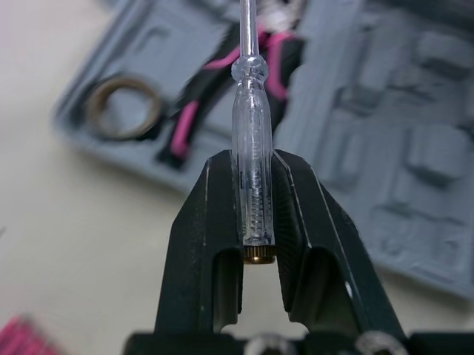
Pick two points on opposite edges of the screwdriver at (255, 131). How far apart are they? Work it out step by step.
Physical span ≈ 1.3 cm
Opposite edges: (232, 132), (271, 131)
Span in the image = √((271 − 232)² + (132 − 131)²) = 39 px
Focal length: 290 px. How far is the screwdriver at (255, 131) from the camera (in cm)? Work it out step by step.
Depth = focal length × physical span / span in the image = 290 × 1.3 / 39 = 9.7 cm
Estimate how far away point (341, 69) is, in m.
0.183
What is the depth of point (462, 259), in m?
0.146
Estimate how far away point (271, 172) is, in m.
0.089
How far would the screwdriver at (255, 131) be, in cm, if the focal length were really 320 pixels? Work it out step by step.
Depth = focal length × physical span / span in the image = 320 × 1.3 / 39 = 10.7 cm
